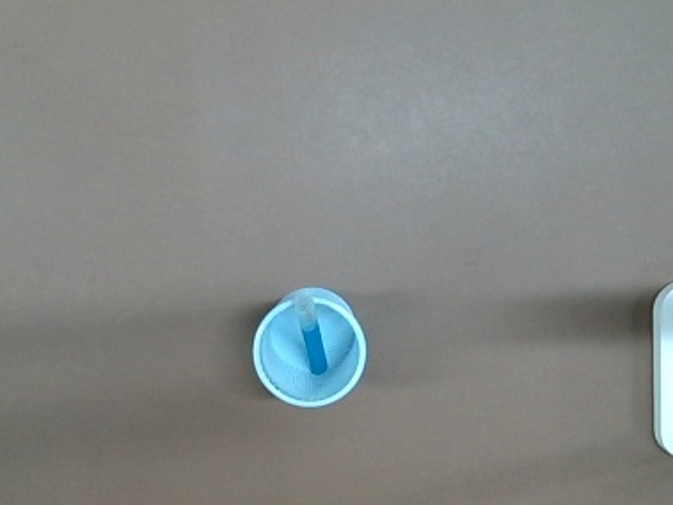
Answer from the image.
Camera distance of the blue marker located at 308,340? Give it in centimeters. 61.2
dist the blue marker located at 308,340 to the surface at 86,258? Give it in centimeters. 22.0
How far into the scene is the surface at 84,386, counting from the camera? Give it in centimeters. 63.8
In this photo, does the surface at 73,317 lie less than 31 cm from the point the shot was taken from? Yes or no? No.
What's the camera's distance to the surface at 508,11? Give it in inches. 24.3
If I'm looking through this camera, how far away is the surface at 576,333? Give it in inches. 25.4
